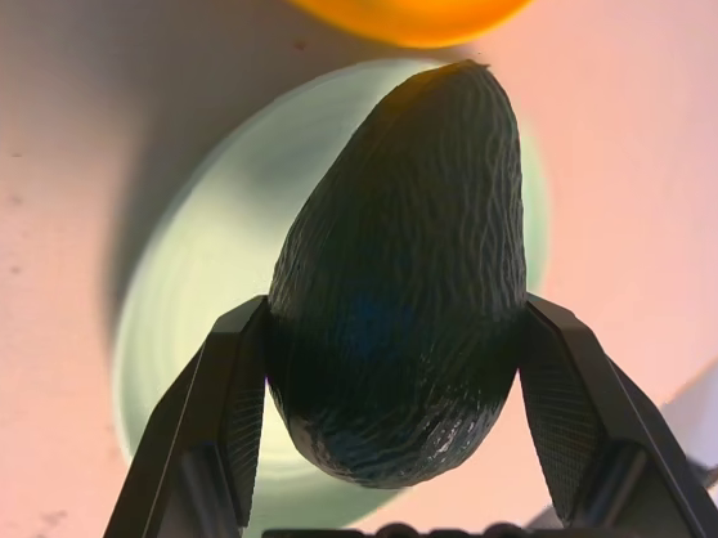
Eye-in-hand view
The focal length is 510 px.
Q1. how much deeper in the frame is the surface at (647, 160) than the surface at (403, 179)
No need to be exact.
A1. Approximately 22 centimeters.

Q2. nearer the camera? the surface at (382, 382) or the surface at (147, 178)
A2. Going with the surface at (382, 382).

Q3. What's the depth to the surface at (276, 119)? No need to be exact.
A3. The surface at (276, 119) sits about 16 centimeters away.

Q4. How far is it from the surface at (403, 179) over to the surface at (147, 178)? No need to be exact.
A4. Best guess: 10 centimeters.

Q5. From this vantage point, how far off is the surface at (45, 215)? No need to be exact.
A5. It's roughly 14 centimeters from the lens.

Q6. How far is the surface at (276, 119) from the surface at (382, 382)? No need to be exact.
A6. Just about 10 centimeters.

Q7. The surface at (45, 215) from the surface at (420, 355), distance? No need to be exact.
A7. Roughly 12 centimeters in a straight line.

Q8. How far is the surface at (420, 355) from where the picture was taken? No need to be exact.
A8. About 9 centimeters.

